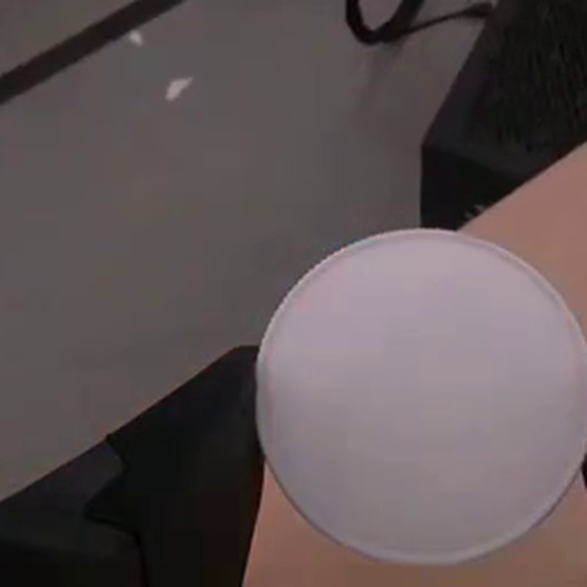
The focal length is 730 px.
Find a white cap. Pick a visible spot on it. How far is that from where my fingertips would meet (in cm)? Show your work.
Where the fingertips would meet: pixel (421, 382), depth ~ 11.0 cm
White cap: pixel (425, 362), depth ~ 9.5 cm
Ahead = object depth - fingertip depth = 9.5 - 11.0 = -1.5 cm
Right of the fingertips ~ -0.1 cm
Down from the fingertips ~ -0.5 cm
Total distance = sqrt(ahead**2 + right**2 + down**2) = sqrt((-1.5)**2 + (-0.1)**2 + (-0.5)**2) = 1.6 cm
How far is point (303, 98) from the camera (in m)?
1.47
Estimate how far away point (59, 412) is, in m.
1.22
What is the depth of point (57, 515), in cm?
6.0
